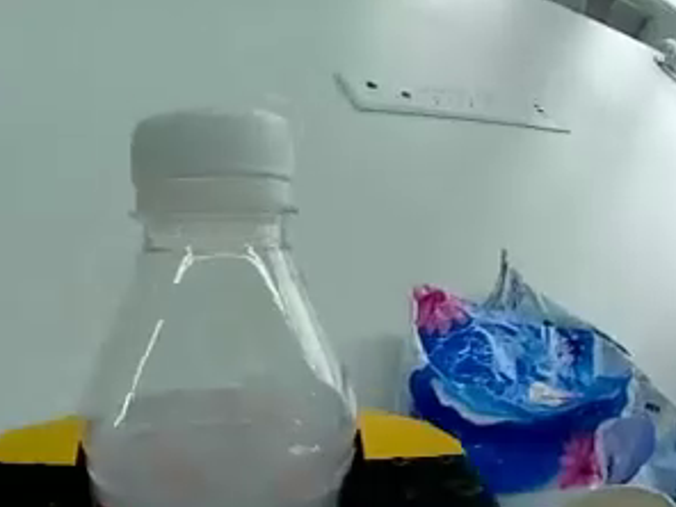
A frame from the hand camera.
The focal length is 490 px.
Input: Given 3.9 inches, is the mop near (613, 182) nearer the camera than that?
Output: I don't see the mop anywhere in the frame.
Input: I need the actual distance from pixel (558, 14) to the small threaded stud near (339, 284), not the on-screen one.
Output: I don't see the small threaded stud anywhere in the frame.
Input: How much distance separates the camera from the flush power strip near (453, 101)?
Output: Roughly 17.7 inches
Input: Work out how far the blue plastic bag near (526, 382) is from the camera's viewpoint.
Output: Roughly 8.6 inches
